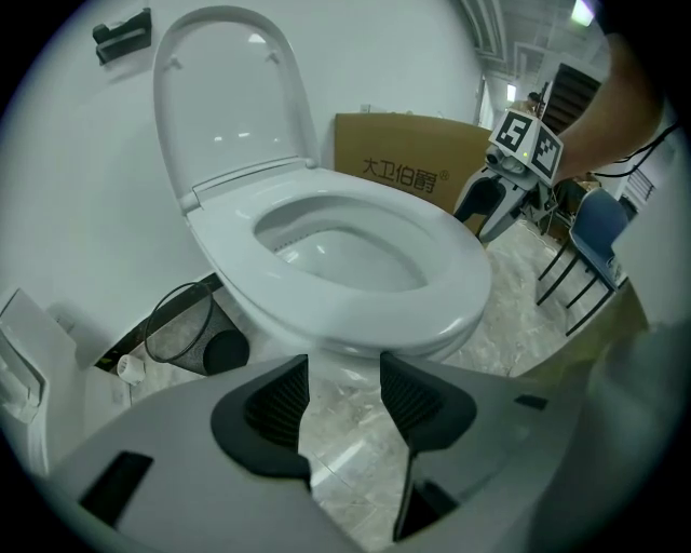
| the point at x=385, y=371 range from camera | 0.09 meters |
| deeper of the point at x=241, y=151 and the point at x=455, y=147 | the point at x=455, y=147 |
| camera-to-point at x=362, y=127 distance | 0.57 meters |
| camera-nearest of the point at x=409, y=145 and the point at x=284, y=211 | the point at x=284, y=211 |
| point-to-point distance the point at x=455, y=147–the point at x=241, y=151 | 0.63 meters |
